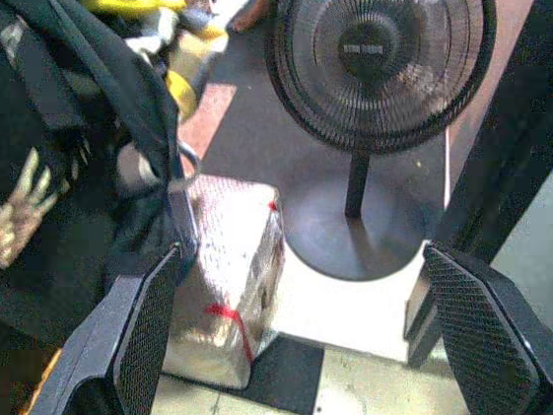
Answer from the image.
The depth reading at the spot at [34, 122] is 267 mm.
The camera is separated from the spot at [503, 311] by 81 mm.
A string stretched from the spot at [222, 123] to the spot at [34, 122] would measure 926 mm.
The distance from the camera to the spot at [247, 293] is 630 mm.
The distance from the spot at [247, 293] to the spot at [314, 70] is 362 mm.
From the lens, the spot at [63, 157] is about 285 mm away.
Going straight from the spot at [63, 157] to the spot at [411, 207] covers 794 mm.
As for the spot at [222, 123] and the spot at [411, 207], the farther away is the spot at [222, 123].
